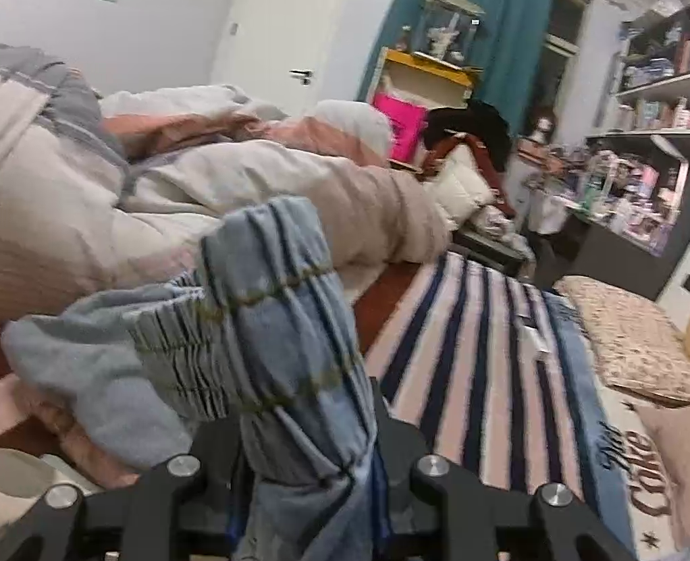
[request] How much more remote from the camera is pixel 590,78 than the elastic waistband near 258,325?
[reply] about 224.7 cm
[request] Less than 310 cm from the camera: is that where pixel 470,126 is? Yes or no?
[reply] yes
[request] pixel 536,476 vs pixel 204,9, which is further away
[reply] pixel 204,9
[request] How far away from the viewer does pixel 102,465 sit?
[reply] about 25.1 cm
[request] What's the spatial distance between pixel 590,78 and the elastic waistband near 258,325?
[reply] about 321.2 cm
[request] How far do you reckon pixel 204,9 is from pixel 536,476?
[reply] about 339.6 cm
